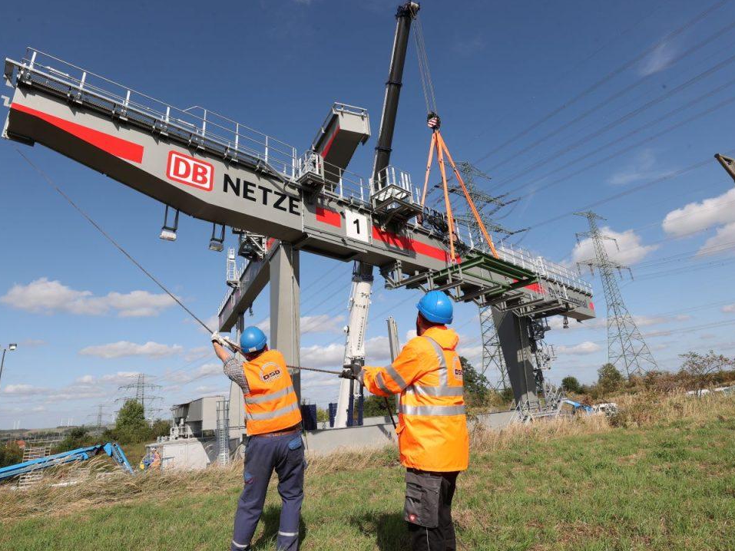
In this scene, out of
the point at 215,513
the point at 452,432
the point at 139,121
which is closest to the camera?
the point at 452,432

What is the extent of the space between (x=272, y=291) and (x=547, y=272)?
59.7 ft

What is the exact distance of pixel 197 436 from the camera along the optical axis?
108 ft

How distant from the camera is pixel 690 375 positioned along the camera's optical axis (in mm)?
17039

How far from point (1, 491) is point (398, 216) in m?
12.8

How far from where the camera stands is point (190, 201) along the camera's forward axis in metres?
10.5

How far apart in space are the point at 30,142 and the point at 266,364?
9.12m

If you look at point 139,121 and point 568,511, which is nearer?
point 568,511

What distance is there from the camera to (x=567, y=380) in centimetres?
5657

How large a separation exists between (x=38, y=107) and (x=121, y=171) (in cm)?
201

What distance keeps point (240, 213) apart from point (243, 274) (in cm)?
1004

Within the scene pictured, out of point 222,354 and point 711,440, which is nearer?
point 222,354

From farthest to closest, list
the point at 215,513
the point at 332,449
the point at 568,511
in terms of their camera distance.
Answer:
the point at 332,449
the point at 215,513
the point at 568,511

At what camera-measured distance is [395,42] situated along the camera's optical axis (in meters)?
19.3

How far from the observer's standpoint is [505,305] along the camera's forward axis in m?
23.5

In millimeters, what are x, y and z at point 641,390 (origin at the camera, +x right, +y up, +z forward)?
(8070, -3407, 12658)

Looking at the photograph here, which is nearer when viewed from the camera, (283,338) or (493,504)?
(493,504)

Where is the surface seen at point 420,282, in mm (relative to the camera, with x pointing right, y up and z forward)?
(2020, -270, 16065)

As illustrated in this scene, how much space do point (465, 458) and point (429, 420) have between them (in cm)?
43

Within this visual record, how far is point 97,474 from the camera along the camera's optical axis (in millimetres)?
7390

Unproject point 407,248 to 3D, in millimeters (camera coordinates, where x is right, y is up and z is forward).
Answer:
(1518, 1078, 16067)

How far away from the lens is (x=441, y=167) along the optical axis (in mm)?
17931

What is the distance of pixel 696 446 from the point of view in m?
6.99
